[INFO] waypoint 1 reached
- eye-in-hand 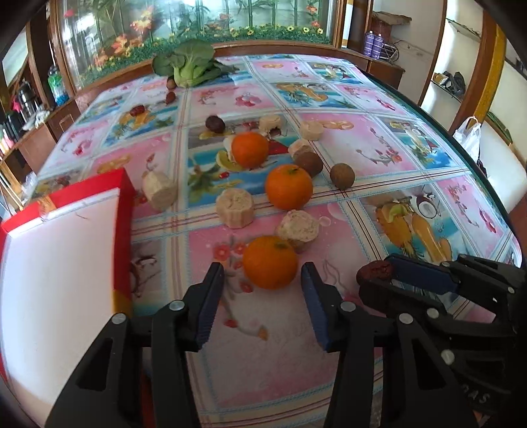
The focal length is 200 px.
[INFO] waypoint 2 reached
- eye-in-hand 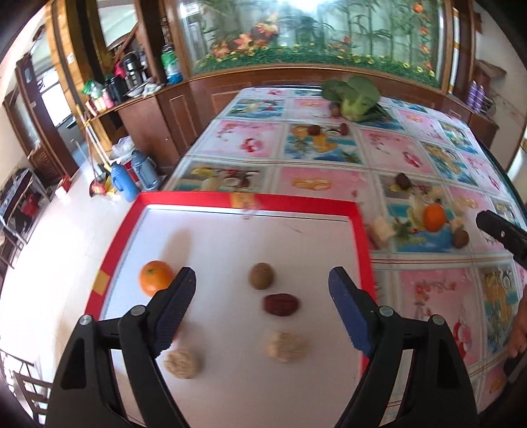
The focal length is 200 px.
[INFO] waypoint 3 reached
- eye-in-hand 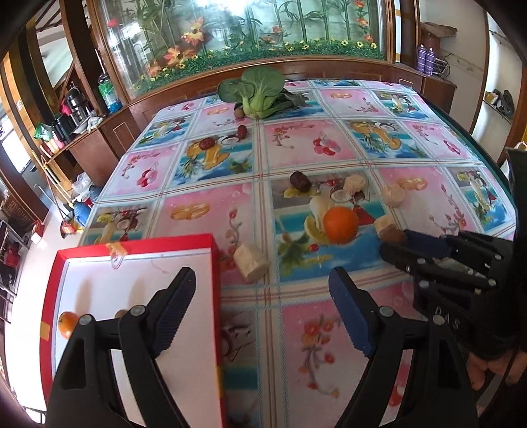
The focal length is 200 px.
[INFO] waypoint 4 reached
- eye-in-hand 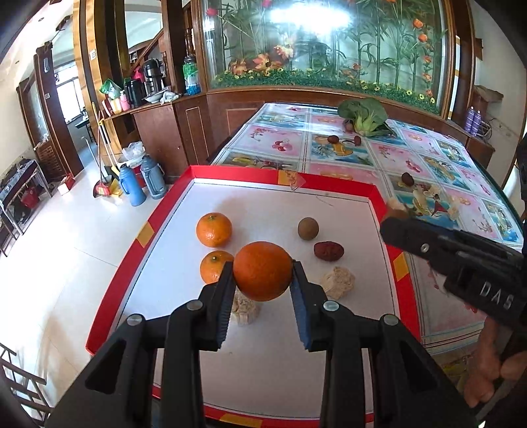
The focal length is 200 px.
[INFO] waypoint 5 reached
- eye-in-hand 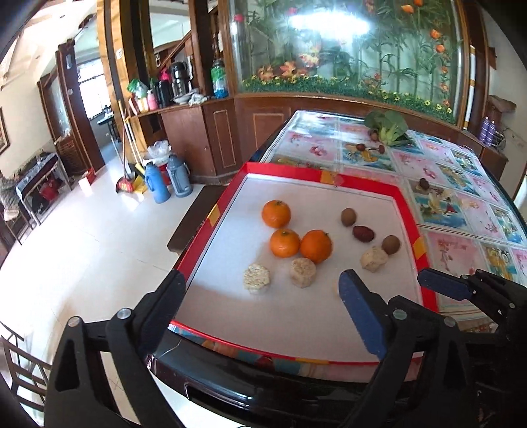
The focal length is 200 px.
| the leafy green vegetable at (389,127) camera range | 435 millimeters. |
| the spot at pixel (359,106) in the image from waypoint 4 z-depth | 402 millimeters. |
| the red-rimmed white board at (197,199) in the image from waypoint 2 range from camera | 228 millimeters. |
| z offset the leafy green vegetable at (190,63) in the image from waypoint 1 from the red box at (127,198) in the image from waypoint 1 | 139 millimeters. |
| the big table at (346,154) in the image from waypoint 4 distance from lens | 363 millimeters. |
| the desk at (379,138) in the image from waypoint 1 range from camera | 231 millimeters. |
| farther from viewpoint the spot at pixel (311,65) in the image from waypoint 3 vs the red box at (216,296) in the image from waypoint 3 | The spot at pixel (311,65) in the image from waypoint 3. |
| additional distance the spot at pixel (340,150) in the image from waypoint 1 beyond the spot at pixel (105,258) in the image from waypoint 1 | 81 millimeters. |
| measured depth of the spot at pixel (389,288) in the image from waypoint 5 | 181 millimeters. |
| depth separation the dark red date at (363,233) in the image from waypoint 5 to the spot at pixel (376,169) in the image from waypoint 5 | 148 millimeters. |
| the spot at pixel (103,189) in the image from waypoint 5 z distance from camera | 1987 millimeters. |
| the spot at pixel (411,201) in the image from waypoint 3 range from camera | 197 millimeters. |
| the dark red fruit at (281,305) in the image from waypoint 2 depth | 151 millimeters. |
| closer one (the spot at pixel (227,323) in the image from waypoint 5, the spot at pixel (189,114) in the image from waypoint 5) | The spot at pixel (227,323) in the image from waypoint 5. |
